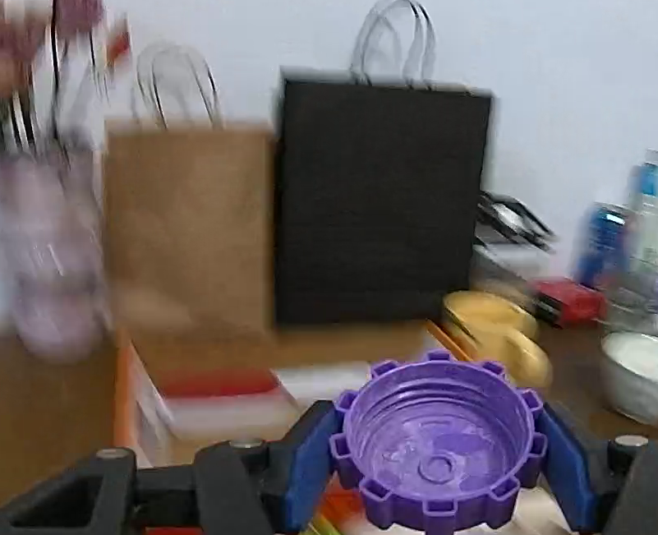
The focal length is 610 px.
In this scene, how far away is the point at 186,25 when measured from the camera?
2.297 feet

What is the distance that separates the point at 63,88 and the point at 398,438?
704 mm

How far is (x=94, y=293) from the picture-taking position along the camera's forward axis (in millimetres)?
730

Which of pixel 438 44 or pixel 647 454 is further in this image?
pixel 438 44

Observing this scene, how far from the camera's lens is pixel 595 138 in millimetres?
865

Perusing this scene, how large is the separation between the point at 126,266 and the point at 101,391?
0.17 metres

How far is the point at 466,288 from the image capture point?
2.545 ft

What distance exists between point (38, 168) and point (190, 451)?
335 mm

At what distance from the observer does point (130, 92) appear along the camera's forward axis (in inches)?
28.17

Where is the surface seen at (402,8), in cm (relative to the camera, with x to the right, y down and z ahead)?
(8.5, -33.5, 74.2)

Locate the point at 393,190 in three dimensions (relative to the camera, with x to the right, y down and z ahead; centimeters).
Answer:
(7.5, -9.1, 71.8)

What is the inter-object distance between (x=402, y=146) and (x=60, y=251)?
41.2 cm

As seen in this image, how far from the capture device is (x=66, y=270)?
66.2 centimetres

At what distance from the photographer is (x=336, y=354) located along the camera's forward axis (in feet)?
2.11

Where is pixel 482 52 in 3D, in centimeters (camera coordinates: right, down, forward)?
(20.2, -29.6, 78.3)

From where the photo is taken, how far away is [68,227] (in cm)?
65.1

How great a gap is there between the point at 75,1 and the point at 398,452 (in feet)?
1.73

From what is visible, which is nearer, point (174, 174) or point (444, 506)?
point (444, 506)

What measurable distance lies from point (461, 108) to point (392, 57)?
133mm

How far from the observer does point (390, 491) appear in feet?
0.42

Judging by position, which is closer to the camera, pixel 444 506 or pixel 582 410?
pixel 444 506

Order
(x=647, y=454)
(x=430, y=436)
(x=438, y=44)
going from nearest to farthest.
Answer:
(x=647, y=454), (x=430, y=436), (x=438, y=44)

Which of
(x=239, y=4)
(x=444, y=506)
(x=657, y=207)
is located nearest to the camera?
(x=444, y=506)
